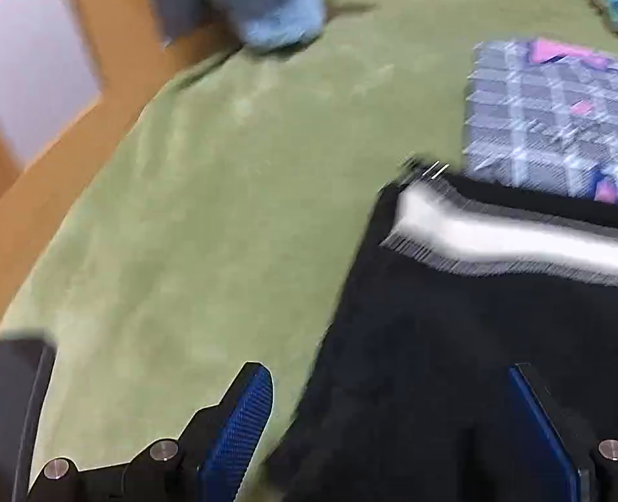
The distance between the lens and the surface at (x=495, y=276) is 7.5 inches.
The range from the camera to the green bed cover seen at (x=186, y=217) is 11.4 inches.
The surface at (x=466, y=314) has a depth from the camera of 7.1 inches.
